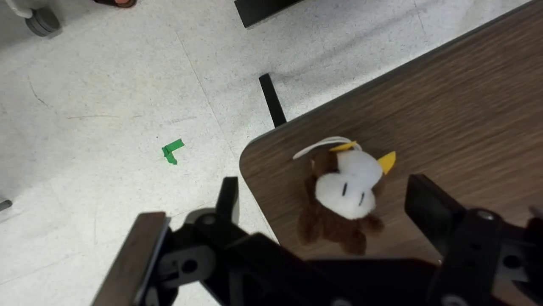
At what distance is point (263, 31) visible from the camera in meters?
0.849

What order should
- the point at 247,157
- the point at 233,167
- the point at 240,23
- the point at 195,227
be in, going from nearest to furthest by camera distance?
the point at 195,227, the point at 247,157, the point at 240,23, the point at 233,167

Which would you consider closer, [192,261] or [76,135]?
[192,261]

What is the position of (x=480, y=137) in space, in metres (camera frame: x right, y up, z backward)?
(0.124, 0.009, -0.185)

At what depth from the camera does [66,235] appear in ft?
3.530

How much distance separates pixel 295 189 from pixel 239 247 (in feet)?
0.386

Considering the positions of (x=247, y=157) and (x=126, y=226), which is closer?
(x=247, y=157)

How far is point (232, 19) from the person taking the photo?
0.852 meters

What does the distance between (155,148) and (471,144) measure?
0.922 metres

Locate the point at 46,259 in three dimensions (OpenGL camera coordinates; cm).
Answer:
(-80.3, -37.4, -111.0)

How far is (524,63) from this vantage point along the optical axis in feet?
0.571

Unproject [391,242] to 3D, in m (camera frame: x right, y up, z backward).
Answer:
(0.079, -0.058, -0.204)

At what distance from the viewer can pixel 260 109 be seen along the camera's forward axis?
90.9 cm

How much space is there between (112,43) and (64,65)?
0.172 metres

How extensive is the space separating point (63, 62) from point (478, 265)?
1.124 m

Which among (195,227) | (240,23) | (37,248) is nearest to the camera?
(195,227)

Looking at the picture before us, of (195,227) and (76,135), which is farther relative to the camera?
(76,135)

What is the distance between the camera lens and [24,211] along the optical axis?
107.3 cm

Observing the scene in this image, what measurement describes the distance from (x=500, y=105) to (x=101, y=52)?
1002mm

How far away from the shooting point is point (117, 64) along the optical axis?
36.06 inches

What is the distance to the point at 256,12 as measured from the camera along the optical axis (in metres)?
0.805

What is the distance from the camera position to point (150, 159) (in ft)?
3.225

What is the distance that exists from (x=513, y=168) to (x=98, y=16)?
1029mm
